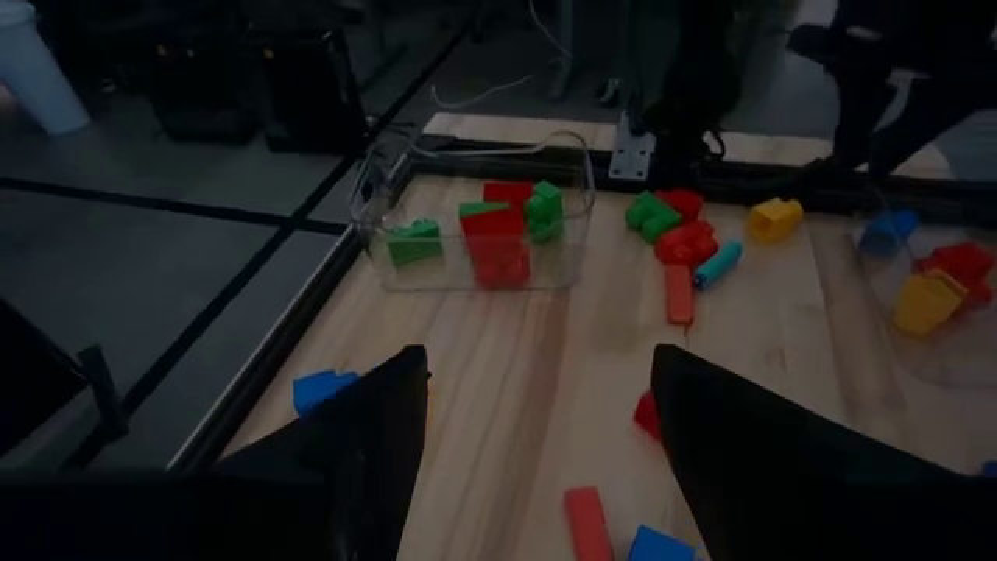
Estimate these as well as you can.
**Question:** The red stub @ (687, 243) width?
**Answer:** 6.3 centimetres

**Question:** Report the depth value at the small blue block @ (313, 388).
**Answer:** 45.0 centimetres

